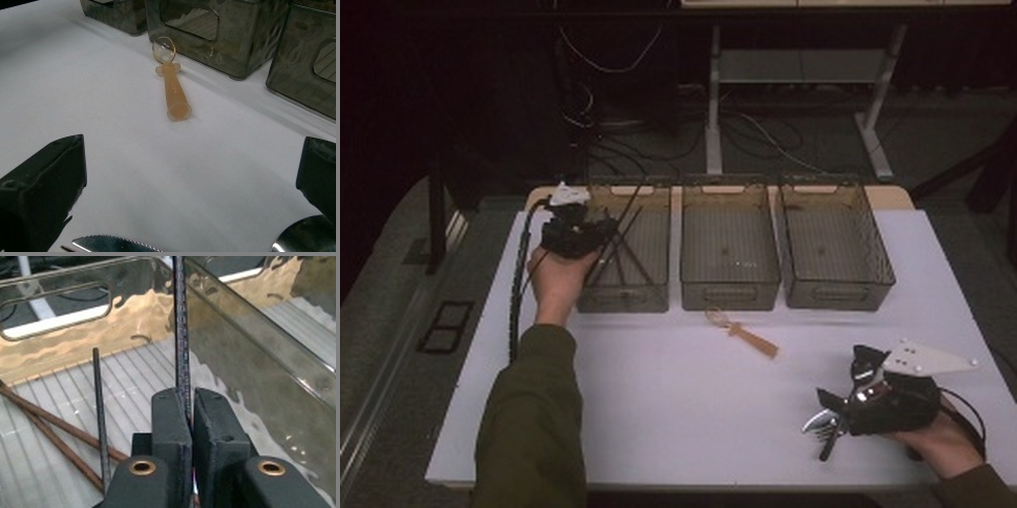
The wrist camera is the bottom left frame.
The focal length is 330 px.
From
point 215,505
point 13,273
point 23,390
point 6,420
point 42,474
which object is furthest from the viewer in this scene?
point 13,273

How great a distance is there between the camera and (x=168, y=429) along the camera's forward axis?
8.3cm

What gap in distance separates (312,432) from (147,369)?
13.9 cm

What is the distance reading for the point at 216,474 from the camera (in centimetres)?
7.9

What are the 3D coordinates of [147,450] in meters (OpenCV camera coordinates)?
(-0.005, 0.018, 0.084)

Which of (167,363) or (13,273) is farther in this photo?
(13,273)

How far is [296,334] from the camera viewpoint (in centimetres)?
33.1

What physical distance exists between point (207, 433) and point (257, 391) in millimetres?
127

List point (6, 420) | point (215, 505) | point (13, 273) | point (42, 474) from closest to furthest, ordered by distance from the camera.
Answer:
point (215, 505)
point (42, 474)
point (6, 420)
point (13, 273)

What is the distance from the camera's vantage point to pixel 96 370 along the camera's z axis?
0.247 metres

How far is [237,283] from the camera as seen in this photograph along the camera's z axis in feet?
1.102

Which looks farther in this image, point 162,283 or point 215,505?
point 162,283

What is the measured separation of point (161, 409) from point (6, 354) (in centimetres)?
18.5

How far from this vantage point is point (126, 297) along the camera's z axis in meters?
0.262

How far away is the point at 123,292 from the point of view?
0.258m

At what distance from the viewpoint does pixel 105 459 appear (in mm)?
200

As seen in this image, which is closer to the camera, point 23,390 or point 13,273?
point 23,390

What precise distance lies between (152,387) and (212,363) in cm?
5.3

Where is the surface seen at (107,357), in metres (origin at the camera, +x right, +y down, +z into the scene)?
(-0.051, -0.021, 0.273)

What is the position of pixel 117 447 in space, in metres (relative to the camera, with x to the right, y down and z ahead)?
(-0.034, 0.044, 0.215)

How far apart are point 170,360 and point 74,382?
0.082 m

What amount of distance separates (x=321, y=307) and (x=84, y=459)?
290mm

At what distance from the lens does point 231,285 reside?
333 mm
